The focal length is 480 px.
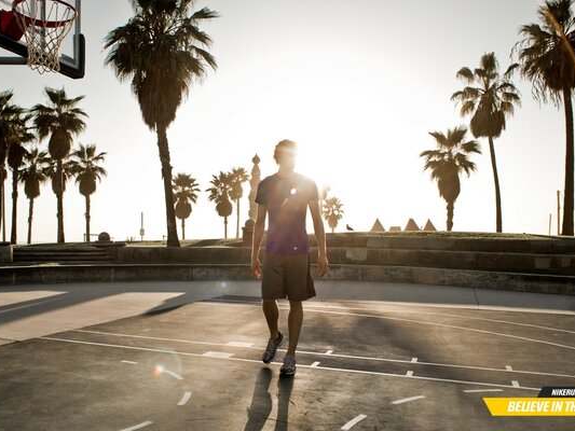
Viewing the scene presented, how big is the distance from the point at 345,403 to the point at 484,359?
2.33 metres

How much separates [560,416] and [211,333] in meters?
4.31

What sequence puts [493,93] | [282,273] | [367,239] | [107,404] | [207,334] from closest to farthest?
[107,404]
[282,273]
[207,334]
[367,239]
[493,93]

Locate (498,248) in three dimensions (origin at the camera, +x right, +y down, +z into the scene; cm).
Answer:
(831, 129, 1857)

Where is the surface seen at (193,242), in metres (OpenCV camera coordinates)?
(-6.02, 1.77, 30.61)

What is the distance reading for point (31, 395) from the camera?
389 centimetres

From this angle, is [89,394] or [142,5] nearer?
[89,394]

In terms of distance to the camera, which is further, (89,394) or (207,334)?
(207,334)

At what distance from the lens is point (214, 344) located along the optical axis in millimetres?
5863

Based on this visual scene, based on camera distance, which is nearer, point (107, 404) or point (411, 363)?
point (107, 404)

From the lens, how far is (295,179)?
15.4ft

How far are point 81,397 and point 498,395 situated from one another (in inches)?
136

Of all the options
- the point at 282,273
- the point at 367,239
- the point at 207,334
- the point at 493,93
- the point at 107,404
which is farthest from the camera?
the point at 493,93

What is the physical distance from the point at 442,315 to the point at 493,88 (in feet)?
92.1

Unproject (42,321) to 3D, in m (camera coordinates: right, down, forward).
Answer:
(-3.79, 1.65, 7.40)

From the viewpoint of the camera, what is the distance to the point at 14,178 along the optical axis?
37650 mm

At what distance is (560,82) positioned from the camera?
72.5 feet

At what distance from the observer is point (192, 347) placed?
5.68 meters

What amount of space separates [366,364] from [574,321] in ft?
16.3

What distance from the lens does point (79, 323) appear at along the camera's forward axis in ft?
23.8

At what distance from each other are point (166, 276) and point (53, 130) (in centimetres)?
2640

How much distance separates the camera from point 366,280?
1463 cm

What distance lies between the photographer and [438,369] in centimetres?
481
